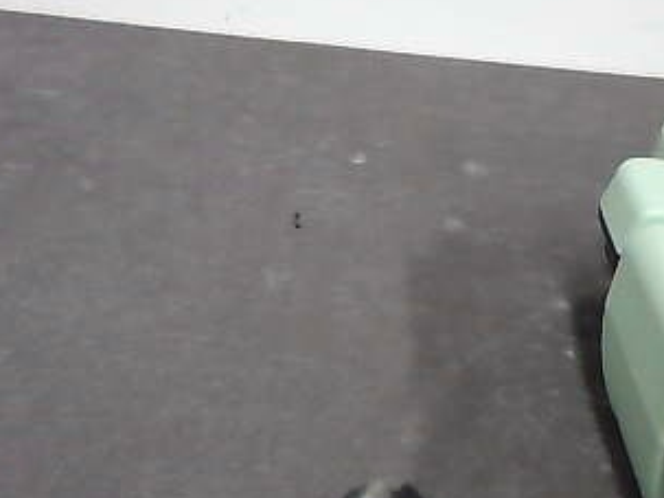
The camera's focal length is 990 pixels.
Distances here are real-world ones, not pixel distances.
spatial distance the spot at column 292, row 25 to the spot at column 537, row 312	14.2 in
estimated depth of the spot at column 292, row 25	27.6 in
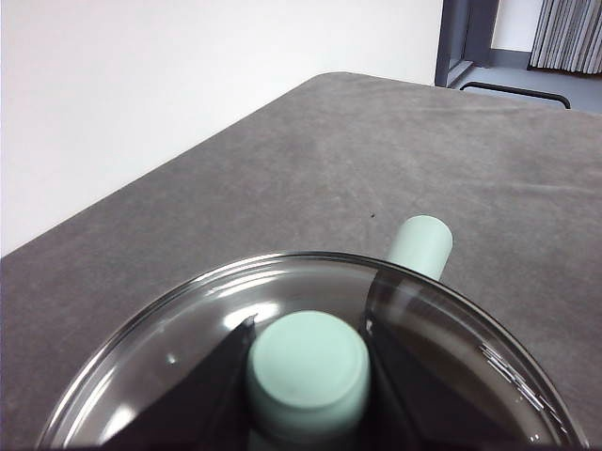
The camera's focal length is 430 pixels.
spatial distance the spot at column 372, row 16 to the spot at column 527, row 403	35.5 in
estimated depth of the spot at column 435, row 405	3.0 in
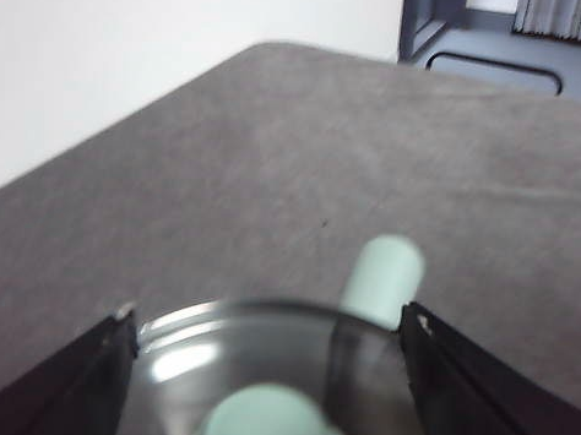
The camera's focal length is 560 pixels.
spatial distance the spot at column 175, row 411 to the spot at column 63, row 336	8.4 in
estimated depth of the spot at column 175, row 411	7.8 in
